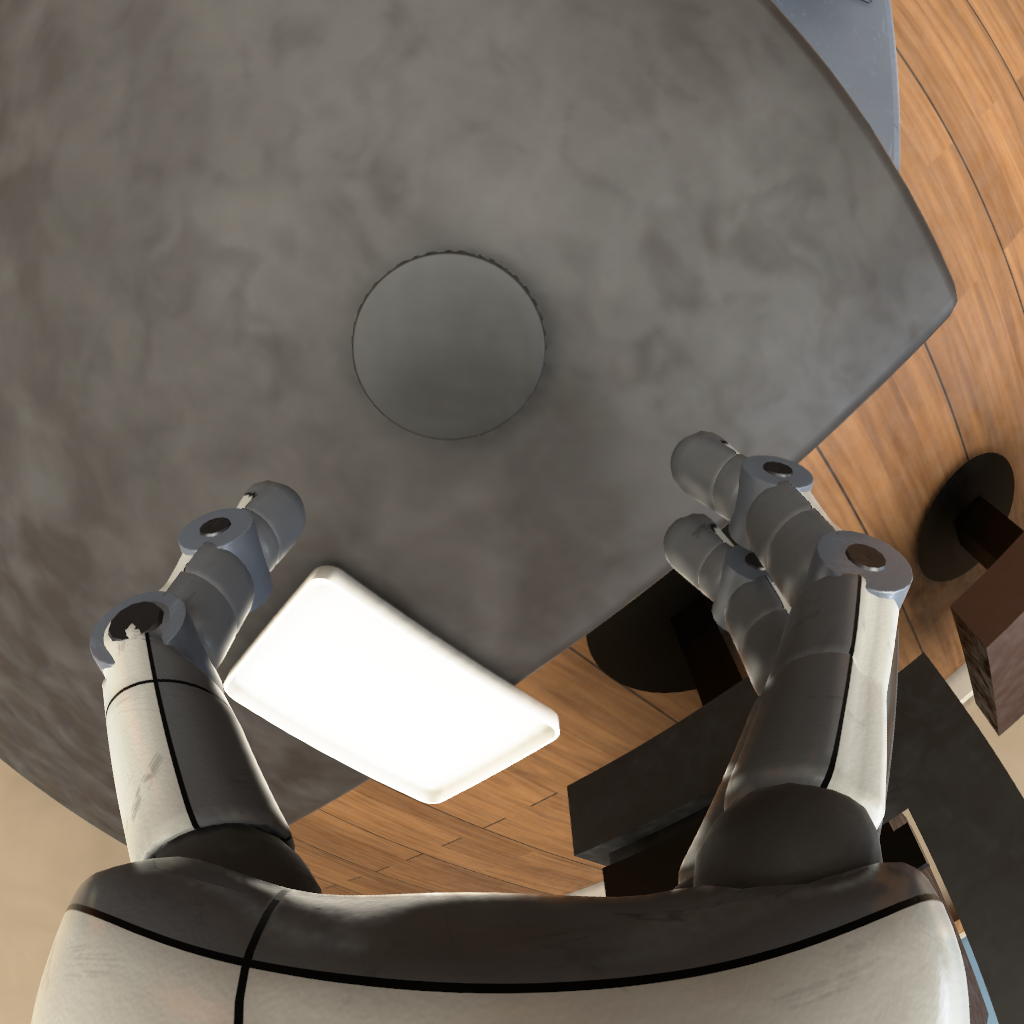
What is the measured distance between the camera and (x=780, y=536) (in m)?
0.09

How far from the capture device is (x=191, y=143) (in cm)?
13.9

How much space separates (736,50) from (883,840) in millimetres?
1182

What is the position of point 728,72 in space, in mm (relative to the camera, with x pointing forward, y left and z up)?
(133, -79, 160)

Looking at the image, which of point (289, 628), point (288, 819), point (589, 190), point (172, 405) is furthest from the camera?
point (288, 819)

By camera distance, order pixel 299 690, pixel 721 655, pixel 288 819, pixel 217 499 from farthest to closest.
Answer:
pixel 721 655 > pixel 288 819 > pixel 299 690 > pixel 217 499

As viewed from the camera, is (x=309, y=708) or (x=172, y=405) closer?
(x=172, y=405)

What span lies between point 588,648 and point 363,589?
1.16 m

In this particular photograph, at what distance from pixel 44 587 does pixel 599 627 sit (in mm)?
1132

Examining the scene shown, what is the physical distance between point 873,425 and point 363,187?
1.25 m

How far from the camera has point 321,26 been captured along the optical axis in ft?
0.40

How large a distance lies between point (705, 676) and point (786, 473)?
3.449ft

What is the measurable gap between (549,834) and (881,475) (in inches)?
69.18

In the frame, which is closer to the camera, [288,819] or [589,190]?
[589,190]

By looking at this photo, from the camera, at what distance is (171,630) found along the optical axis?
0.237 feet

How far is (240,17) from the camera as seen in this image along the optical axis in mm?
115

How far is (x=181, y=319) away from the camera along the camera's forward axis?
0.17m

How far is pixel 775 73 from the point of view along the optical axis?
131 millimetres

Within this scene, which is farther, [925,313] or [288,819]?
[288,819]

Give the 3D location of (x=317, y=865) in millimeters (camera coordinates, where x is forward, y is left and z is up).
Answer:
(2059, 958, -1742)

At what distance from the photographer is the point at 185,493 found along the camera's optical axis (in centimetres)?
21.2

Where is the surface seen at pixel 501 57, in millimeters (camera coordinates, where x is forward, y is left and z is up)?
(133, 4, 156)

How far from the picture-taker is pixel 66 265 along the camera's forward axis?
0.15 meters
